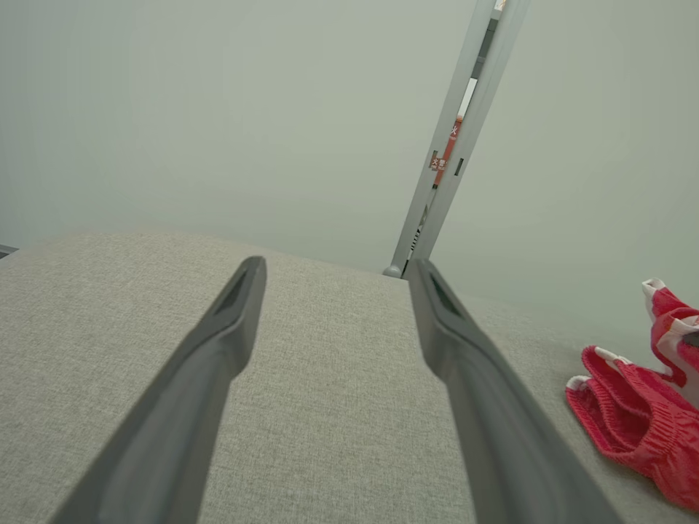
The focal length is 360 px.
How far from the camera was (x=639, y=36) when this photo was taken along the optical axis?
603mm

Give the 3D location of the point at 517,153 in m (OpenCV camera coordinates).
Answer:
(0.320, -0.208, 0.691)

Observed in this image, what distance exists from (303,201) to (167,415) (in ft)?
2.28

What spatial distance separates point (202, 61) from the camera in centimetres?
61.2

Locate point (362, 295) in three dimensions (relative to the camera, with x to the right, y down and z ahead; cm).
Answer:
(1.6, 3.8, 40.8)

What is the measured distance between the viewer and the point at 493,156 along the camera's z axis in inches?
27.29

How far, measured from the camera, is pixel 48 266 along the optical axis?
1.074 feet

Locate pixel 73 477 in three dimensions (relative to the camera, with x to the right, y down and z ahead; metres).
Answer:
(-0.149, 0.118, 0.178)

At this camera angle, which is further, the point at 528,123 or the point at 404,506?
the point at 528,123

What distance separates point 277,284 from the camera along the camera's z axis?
38.1 cm

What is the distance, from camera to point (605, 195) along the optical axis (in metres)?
0.73

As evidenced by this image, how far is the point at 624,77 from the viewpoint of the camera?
0.63 metres

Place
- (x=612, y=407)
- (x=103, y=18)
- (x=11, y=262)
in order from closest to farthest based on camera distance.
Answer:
(x=612, y=407), (x=11, y=262), (x=103, y=18)

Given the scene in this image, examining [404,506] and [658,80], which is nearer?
[404,506]

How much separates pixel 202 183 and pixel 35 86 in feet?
1.21

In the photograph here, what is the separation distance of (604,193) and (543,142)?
17.5cm

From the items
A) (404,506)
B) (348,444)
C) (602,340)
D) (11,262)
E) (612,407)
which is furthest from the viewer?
(602,340)

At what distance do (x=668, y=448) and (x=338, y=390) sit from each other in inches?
8.85

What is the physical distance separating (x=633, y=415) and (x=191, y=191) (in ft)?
2.47

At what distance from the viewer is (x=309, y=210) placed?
742 millimetres

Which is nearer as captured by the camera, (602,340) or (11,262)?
(11,262)

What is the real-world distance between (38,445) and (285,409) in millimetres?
146

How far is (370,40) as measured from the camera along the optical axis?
0.60m
